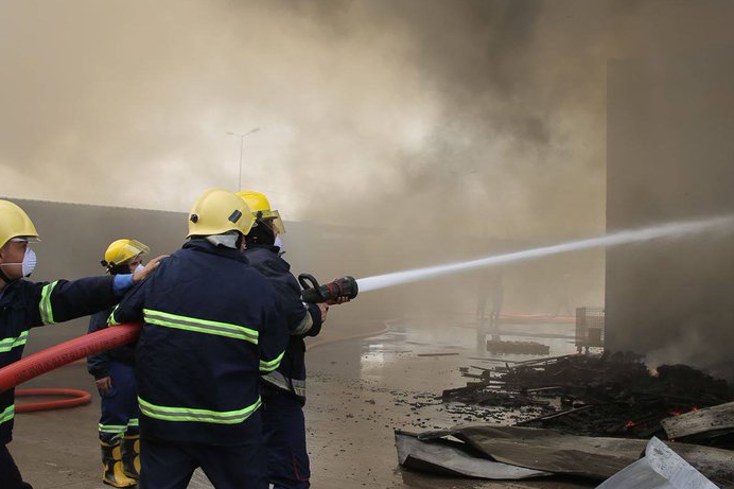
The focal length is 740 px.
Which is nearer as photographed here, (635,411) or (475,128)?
(635,411)

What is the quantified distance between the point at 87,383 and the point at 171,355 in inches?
281

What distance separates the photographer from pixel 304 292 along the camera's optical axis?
333 centimetres

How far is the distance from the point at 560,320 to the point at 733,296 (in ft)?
44.0

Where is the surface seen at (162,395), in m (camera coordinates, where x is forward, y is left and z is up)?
(2.43, 0.67, -0.50)

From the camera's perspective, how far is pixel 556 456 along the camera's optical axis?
464cm

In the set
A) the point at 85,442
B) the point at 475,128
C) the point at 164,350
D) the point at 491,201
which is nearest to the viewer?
the point at 164,350

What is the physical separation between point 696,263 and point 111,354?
9.38 meters

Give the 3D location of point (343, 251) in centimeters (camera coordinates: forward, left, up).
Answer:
(2557, 81, -27)

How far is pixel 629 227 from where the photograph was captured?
1196 cm

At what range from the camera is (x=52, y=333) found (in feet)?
52.4

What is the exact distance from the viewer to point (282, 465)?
117 inches

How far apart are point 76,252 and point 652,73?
44.7 feet

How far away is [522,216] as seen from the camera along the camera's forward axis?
17660mm

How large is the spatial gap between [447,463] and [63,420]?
3560mm

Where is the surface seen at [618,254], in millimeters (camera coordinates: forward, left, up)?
(12035, -4084, -160)

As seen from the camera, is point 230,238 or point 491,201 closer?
point 230,238

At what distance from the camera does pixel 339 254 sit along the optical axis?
2558cm

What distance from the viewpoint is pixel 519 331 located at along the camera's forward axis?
19704 mm

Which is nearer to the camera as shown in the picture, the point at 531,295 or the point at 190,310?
the point at 190,310

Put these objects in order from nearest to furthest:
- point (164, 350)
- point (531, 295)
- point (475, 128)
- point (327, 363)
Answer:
point (164, 350)
point (327, 363)
point (475, 128)
point (531, 295)

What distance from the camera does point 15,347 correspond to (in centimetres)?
261

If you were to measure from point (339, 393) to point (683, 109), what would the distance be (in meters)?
7.10
